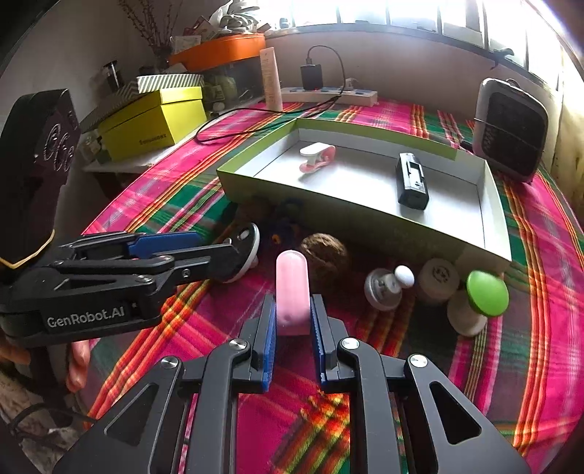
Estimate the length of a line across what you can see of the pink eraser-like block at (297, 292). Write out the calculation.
Actual size ≈ 1.7 cm
Endpoints: (276, 293), (309, 292)
Apparent size = sqrt((309 - 276)^2 + (293 - 292)^2) = 33 px
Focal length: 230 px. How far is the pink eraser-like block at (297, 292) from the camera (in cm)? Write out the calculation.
Depth = focal length * actual size / apparent size = 230 * 1.7 / 33 = 11.8 cm
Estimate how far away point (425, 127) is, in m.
0.307
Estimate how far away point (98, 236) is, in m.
0.124
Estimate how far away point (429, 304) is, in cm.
11.8
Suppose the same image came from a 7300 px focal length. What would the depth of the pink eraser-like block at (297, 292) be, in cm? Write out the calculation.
Depth = focal length * actual size / apparent size = 7300 * 1.7 / 33 = 376.1 cm
